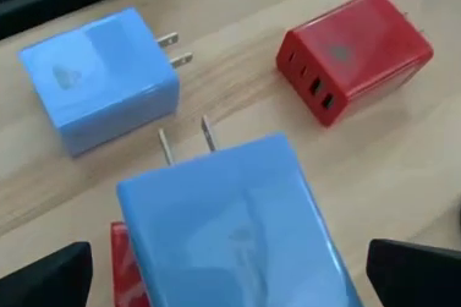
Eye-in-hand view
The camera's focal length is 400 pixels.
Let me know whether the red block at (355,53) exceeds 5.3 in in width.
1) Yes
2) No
2

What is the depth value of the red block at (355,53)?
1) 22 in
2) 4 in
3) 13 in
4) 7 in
4

